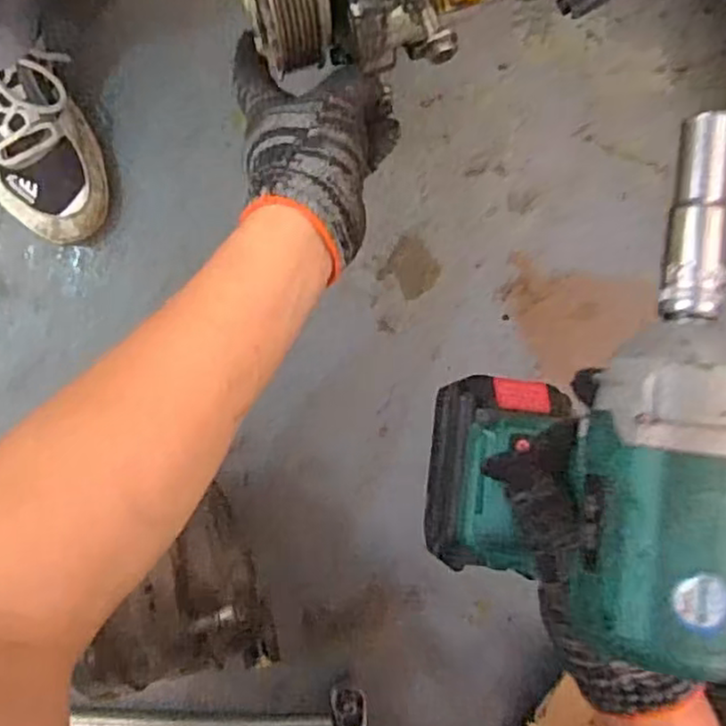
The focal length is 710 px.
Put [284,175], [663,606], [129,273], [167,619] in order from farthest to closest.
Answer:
[129,273] → [167,619] → [284,175] → [663,606]

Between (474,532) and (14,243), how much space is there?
454 mm

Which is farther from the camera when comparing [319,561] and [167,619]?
[319,561]

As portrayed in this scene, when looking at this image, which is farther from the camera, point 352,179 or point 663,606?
point 352,179

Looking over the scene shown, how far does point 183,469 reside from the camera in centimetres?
33.0

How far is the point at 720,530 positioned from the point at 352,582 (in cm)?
42.9

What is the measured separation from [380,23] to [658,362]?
0.234 meters

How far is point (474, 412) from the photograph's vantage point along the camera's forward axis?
17.52 inches

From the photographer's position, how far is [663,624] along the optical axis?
0.831 feet

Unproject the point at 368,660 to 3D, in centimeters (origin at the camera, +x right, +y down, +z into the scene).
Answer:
(0.3, 26.6, 64.0)

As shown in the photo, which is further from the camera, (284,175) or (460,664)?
(460,664)

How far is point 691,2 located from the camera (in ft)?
2.161

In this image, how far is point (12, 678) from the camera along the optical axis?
258 millimetres

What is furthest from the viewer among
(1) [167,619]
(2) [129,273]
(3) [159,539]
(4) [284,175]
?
(2) [129,273]

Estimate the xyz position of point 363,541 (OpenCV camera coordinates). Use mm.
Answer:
(-1, 160, 640)

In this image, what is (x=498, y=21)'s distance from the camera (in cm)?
63.3

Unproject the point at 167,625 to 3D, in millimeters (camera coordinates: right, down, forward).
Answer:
(-133, 178, 470)

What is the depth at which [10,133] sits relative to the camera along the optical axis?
0.537 metres

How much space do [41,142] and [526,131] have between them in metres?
0.413

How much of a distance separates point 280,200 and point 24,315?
34.9cm

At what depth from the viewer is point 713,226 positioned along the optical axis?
28.5 cm

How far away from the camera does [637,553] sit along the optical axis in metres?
0.258

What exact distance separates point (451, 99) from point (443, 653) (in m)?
0.492
